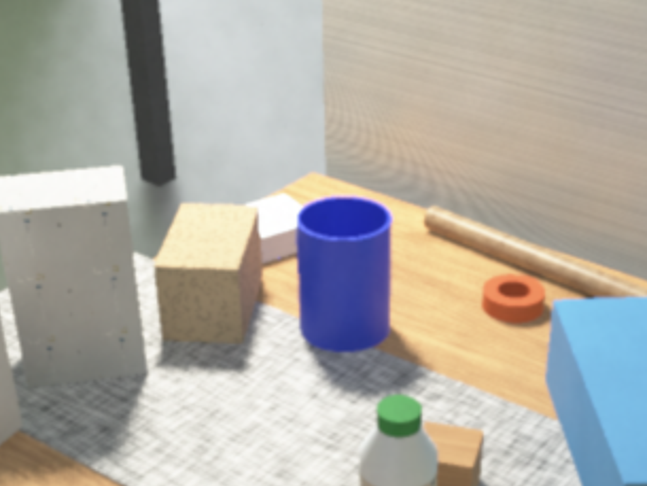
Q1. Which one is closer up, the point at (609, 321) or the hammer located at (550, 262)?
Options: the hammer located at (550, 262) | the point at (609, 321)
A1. the point at (609, 321)

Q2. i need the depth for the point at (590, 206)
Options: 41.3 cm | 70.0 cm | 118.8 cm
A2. 118.8 cm

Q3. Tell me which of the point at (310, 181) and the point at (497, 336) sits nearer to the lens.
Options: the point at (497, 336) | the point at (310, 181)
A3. the point at (497, 336)

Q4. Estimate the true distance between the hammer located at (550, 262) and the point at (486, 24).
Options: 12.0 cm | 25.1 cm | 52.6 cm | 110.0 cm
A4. 25.1 cm

